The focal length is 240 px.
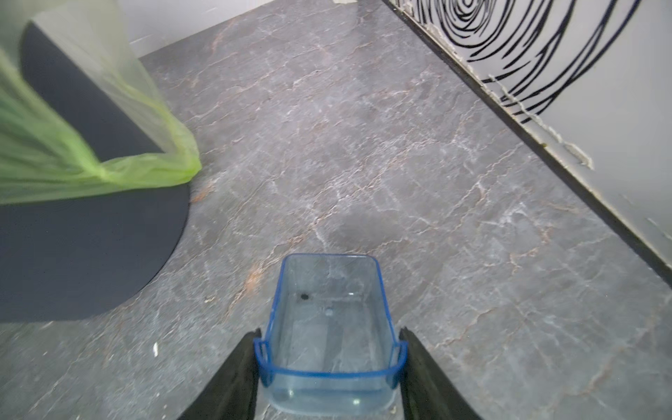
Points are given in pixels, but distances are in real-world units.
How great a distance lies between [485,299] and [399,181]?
102 mm

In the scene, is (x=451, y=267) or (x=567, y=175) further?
(x=567, y=175)

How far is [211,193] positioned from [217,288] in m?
0.088

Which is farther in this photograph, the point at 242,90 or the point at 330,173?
the point at 242,90

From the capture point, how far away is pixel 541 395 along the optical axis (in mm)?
136

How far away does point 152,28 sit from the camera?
35.8 cm

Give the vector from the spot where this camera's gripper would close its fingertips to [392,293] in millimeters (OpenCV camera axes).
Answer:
(45, 6, 74)

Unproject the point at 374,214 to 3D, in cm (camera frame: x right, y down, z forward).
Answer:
(3.8, 0.4, 19.5)

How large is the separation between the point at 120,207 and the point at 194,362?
0.113m

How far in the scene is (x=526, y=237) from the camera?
6.77 inches

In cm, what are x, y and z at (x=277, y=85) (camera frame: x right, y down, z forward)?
(-6.1, -13.6, 27.7)

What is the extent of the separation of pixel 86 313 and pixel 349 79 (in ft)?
1.019

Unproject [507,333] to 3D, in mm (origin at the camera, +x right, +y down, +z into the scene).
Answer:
(115, 75, 151)

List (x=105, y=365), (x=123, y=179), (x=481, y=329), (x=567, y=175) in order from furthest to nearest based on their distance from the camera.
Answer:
(x=567, y=175)
(x=105, y=365)
(x=481, y=329)
(x=123, y=179)

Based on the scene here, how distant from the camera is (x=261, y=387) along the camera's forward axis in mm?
69

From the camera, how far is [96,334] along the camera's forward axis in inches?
7.42

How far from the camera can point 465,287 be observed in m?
0.165

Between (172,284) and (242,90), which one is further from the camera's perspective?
(242,90)

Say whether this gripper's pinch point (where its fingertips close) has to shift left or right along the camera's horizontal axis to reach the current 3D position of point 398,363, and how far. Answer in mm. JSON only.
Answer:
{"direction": "right", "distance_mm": 22}

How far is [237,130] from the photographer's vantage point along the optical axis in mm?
258

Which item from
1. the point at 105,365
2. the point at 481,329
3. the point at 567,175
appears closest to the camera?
the point at 481,329

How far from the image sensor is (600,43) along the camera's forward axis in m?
0.179

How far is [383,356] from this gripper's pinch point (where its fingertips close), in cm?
3.9

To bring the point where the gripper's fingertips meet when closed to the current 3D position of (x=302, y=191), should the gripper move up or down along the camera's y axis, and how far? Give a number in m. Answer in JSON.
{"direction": "up", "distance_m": 0.066}

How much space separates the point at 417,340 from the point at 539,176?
0.615 feet

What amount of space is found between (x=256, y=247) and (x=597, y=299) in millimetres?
241

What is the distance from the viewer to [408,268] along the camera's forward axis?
0.573ft
